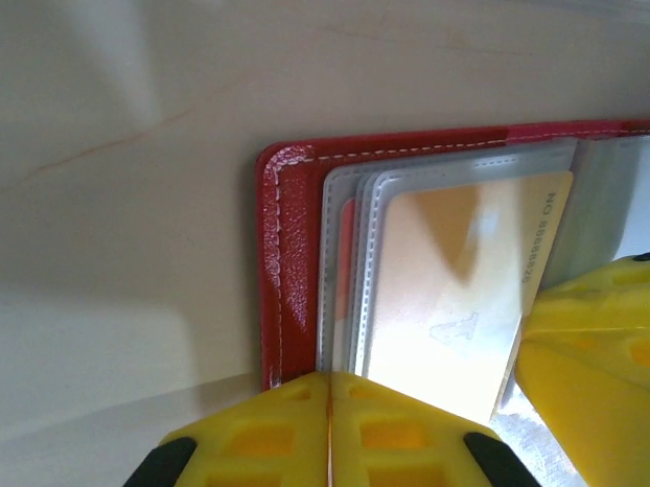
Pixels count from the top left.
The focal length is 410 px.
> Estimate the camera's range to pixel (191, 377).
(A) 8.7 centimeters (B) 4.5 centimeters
(A)
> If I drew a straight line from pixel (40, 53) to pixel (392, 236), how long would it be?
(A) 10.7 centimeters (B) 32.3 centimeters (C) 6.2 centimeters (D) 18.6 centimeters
(C)
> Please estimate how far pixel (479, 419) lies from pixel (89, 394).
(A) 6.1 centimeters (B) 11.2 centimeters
(B)
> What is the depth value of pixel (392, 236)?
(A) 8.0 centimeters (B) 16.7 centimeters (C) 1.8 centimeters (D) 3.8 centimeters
(A)
